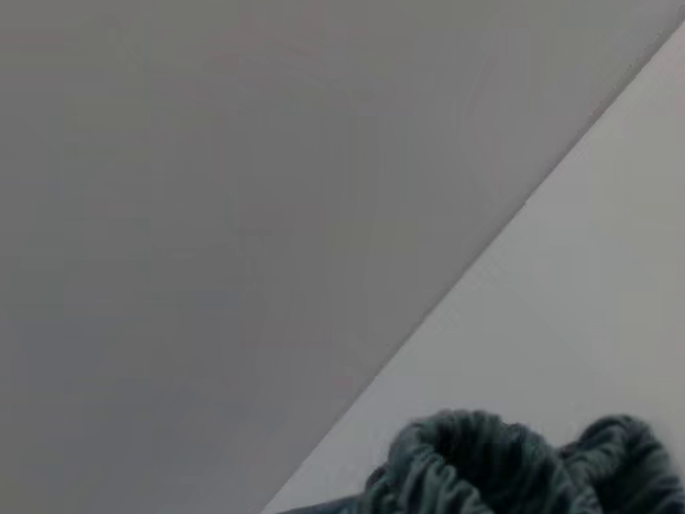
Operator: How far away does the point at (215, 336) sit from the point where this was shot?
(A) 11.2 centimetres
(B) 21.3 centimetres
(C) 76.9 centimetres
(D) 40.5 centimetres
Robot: D
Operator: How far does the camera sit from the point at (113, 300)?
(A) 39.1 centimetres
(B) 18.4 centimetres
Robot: A
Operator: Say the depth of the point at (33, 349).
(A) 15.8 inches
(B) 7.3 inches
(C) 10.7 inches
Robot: A
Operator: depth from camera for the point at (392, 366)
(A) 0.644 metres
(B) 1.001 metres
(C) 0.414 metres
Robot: C
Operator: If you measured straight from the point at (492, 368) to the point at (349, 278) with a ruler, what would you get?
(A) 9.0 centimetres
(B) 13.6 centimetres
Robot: A
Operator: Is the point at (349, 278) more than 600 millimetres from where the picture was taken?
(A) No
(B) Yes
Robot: A
